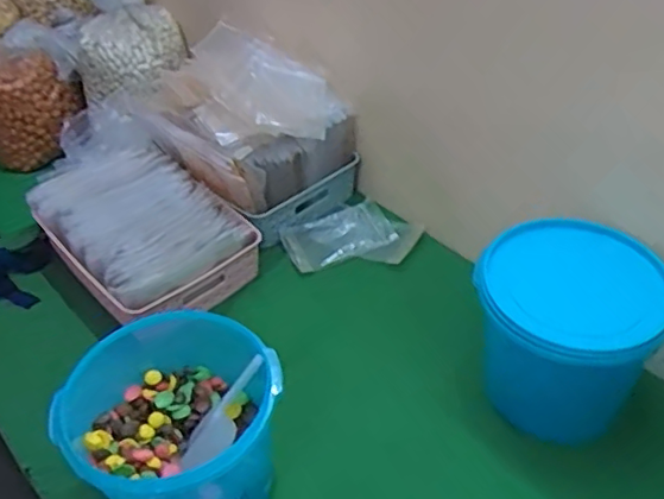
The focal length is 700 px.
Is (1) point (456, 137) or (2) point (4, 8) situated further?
(2) point (4, 8)

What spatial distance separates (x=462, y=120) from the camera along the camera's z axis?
107.7 centimetres

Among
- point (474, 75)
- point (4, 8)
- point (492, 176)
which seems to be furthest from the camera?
point (4, 8)

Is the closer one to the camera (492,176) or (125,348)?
(125,348)

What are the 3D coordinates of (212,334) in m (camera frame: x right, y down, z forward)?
(-0.134, 0.095, 0.790)

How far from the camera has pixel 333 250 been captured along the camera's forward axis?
1.080 metres

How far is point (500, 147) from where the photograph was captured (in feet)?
3.638

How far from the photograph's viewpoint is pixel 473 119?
1077mm

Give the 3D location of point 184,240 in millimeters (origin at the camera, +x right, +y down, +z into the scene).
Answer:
(-208, -13, 995)

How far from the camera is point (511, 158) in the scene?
1121mm

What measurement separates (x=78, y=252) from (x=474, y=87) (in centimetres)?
62.5

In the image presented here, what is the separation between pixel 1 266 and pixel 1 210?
23.07 inches

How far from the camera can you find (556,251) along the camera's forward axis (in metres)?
0.797

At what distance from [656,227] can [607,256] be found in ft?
1.573

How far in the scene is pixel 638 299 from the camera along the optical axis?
738 mm

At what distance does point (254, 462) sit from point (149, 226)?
1.385ft

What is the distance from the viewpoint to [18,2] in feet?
5.097

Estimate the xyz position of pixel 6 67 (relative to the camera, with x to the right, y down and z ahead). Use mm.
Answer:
(-638, -358, 1389)

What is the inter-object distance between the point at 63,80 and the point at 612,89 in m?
1.018

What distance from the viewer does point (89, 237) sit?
1.008 metres

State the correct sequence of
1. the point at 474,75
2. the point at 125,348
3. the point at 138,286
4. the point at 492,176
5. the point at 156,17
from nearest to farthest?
the point at 125,348, the point at 138,286, the point at 474,75, the point at 492,176, the point at 156,17

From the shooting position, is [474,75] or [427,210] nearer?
[474,75]

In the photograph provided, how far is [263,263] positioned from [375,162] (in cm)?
25.2
